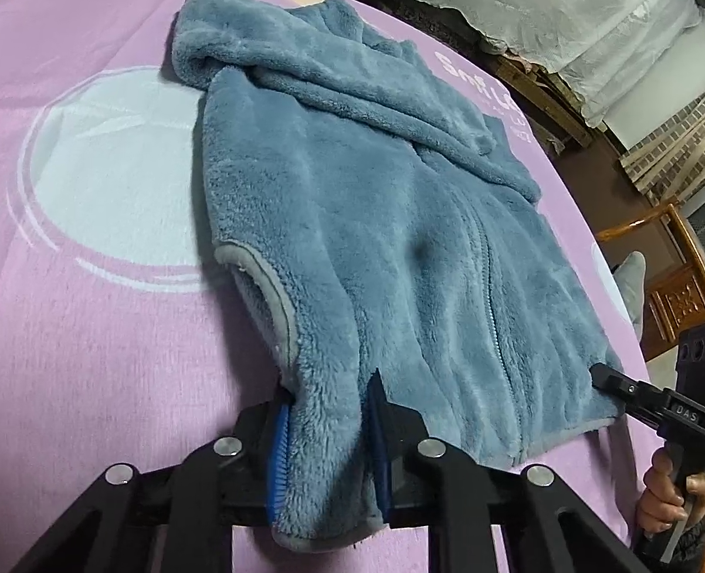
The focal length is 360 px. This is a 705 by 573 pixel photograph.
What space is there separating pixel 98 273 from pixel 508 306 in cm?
20.0

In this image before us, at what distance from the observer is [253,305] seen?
118 mm

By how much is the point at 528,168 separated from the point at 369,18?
34.7 centimetres

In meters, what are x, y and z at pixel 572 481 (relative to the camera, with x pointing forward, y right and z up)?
(0.188, 0.155, -0.133)

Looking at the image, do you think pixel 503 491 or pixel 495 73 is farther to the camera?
pixel 495 73

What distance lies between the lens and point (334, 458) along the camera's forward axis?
3.81 inches

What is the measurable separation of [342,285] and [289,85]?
5.56 inches

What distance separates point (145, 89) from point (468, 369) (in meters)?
0.225

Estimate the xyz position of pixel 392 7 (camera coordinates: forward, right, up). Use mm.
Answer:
(960, 152, 950)

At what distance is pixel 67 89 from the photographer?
0.127 m

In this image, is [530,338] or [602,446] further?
[602,446]

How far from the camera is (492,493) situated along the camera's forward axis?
68 millimetres

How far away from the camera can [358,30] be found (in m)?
0.305

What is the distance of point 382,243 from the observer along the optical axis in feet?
0.497

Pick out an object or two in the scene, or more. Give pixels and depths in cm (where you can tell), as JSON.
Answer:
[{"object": "wooden chair", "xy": [681, 289]}, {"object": "blue fleece hooded vest", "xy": [387, 241], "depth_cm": 15.6}, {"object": "grey-trimmed armhole", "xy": [270, 300], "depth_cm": 11.5}, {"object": "pink blanket", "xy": [6, 300]}]

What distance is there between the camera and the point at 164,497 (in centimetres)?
6.2

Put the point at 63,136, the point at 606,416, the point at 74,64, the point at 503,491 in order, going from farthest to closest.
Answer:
the point at 606,416
the point at 74,64
the point at 63,136
the point at 503,491

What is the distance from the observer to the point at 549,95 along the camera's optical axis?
1.192 meters
